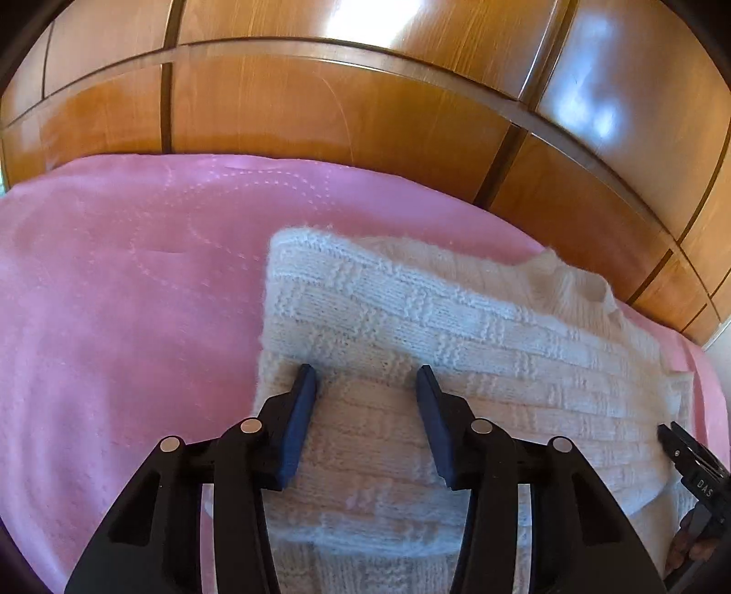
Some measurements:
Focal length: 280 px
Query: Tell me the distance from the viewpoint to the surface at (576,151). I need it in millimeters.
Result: 215 mm
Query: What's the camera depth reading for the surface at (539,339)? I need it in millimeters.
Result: 143 mm
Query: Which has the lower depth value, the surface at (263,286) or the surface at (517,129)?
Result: The surface at (263,286)
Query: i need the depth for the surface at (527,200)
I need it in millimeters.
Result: 276 mm
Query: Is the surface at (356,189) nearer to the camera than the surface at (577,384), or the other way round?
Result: The surface at (577,384)
